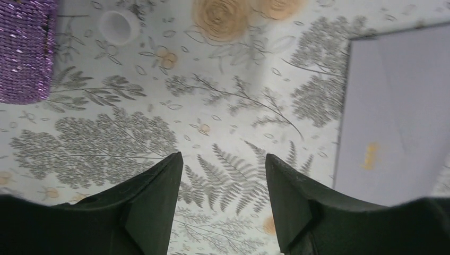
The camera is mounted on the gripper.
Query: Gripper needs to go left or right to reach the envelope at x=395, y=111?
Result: right
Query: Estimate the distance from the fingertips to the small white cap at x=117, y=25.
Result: approximately 11.9cm
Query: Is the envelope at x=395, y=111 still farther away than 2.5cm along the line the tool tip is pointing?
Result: yes
